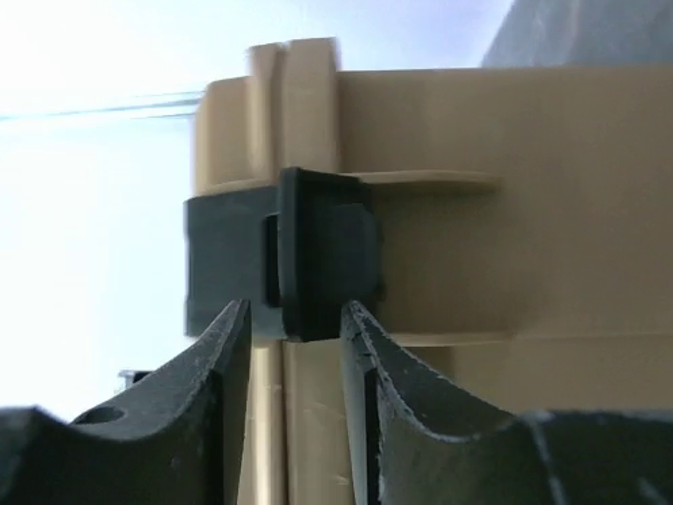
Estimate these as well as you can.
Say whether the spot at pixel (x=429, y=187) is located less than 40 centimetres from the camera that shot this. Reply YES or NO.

YES

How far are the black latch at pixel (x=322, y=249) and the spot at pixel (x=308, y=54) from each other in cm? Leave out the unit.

8

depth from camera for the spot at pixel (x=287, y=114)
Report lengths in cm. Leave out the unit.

19

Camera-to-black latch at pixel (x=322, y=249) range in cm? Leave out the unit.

16

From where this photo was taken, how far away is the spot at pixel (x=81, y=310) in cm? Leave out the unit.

76

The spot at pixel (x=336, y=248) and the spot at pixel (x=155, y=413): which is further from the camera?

spot at pixel (x=336, y=248)

